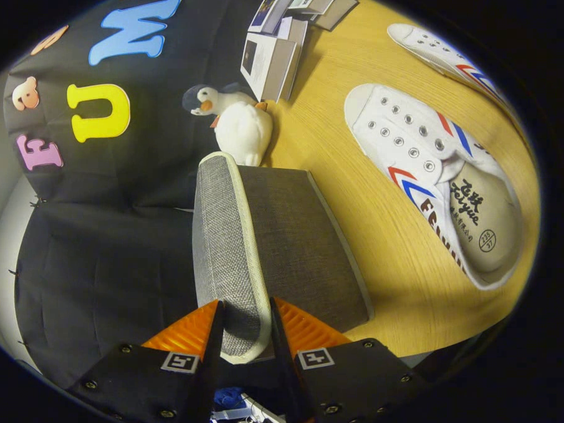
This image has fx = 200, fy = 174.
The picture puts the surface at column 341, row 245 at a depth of 25.2 cm.
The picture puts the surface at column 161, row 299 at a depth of 67.9 cm.
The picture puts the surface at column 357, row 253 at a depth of 25.4 cm.
